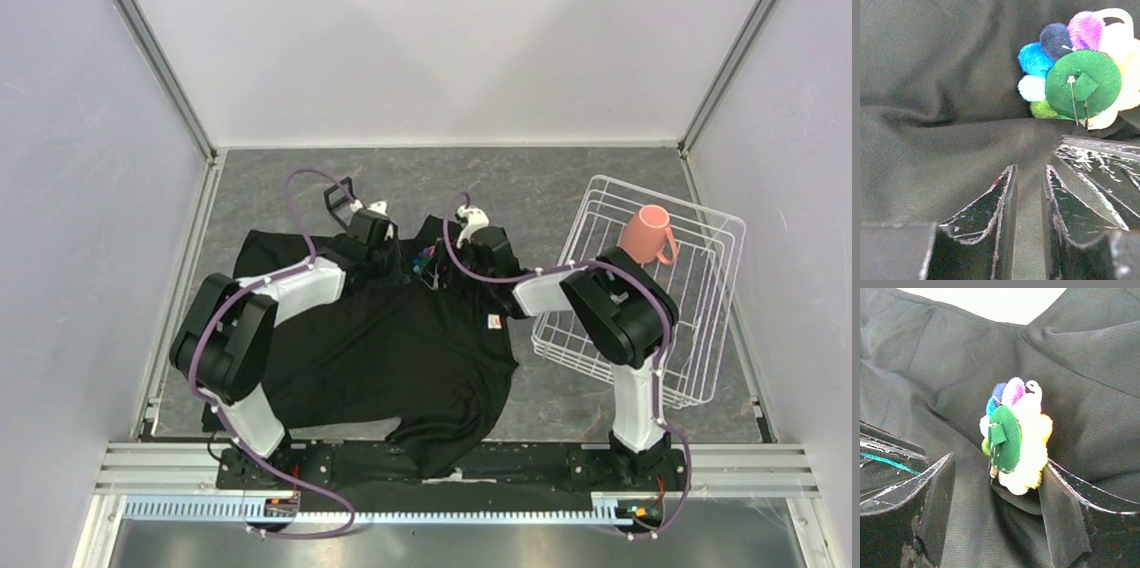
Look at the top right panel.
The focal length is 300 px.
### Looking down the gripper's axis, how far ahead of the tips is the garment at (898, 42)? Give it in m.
0.045

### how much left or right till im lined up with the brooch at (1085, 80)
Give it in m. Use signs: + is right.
0.030

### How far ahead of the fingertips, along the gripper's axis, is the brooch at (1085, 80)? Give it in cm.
4.0

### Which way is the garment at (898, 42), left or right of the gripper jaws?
left

